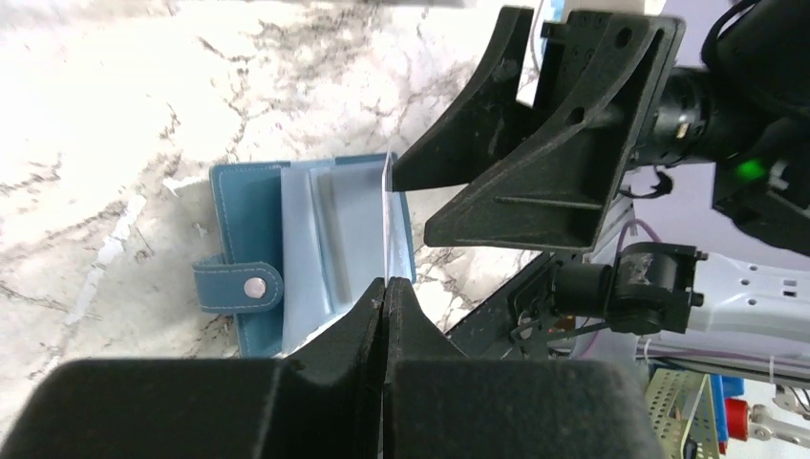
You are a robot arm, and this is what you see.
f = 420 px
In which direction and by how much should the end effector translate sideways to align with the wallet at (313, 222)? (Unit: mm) left: 49
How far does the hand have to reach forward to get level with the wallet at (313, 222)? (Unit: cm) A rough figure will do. 8
